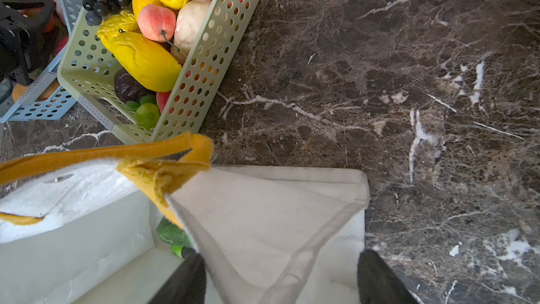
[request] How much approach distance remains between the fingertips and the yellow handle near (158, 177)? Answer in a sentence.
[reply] Projected onto the approach axis, the distance from the fingertips to the yellow handle near (158, 177) comes to 0.035 m.
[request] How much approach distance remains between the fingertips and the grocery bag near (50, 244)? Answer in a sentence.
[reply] Projected onto the approach axis, the distance from the fingertips to the grocery bag near (50, 244) comes to 0.105 m.
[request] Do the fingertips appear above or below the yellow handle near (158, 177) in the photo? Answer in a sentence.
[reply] The fingertips appear below the yellow handle near (158, 177) in the photo.
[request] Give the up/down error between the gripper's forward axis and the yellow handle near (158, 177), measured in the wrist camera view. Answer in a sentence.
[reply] In the gripper frame, the vertical correction needed to align with the yellow handle near (158, 177) is 0.010 m up.
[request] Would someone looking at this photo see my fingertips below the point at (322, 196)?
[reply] Yes.
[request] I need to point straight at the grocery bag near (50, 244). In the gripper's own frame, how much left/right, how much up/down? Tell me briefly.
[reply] It's 0.213 m to the left and 0.118 m down.
